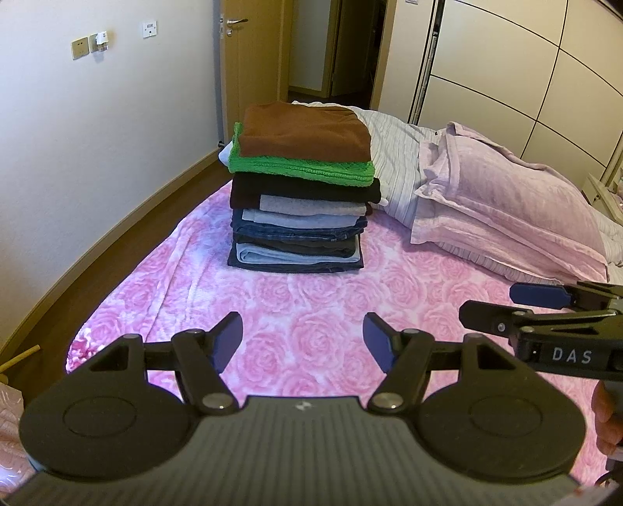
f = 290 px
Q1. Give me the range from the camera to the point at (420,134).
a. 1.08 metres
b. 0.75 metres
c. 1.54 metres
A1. a

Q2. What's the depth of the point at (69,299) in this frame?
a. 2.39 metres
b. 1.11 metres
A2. b

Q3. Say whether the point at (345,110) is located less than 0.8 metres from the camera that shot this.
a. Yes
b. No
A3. a

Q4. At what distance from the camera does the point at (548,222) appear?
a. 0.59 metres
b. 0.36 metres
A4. a

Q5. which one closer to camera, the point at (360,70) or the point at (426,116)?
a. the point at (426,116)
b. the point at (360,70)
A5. a

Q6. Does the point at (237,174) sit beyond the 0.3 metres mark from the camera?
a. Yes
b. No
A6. a

